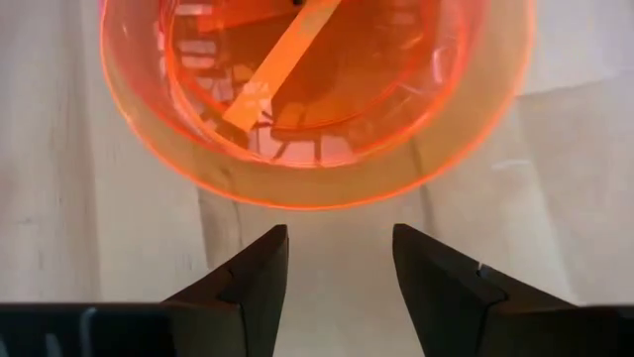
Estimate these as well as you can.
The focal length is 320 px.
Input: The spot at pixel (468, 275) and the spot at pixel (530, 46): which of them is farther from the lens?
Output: spot at pixel (530, 46)
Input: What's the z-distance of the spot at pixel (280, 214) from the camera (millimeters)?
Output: 127
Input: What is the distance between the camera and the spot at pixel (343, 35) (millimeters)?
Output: 138
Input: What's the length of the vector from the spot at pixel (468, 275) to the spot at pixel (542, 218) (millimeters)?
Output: 82
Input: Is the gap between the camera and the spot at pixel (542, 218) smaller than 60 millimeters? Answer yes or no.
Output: No
